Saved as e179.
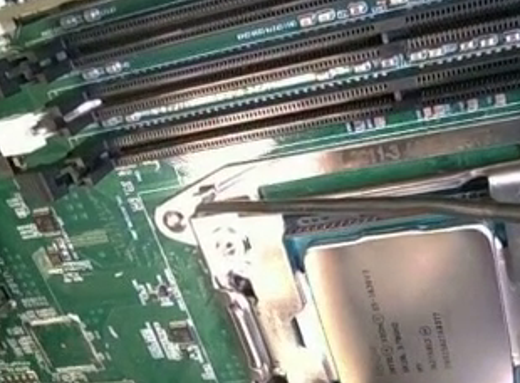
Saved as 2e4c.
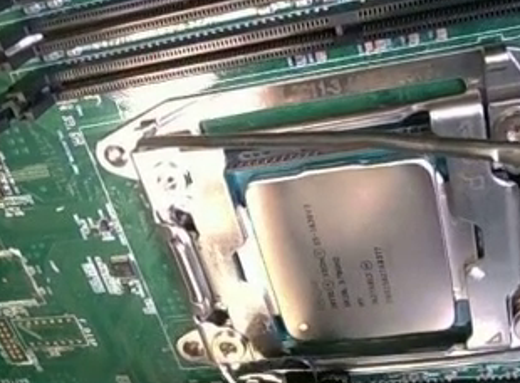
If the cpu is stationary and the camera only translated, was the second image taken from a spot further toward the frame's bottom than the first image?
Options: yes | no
yes
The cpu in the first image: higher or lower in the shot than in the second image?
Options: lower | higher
lower
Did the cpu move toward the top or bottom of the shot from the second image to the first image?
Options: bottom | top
bottom
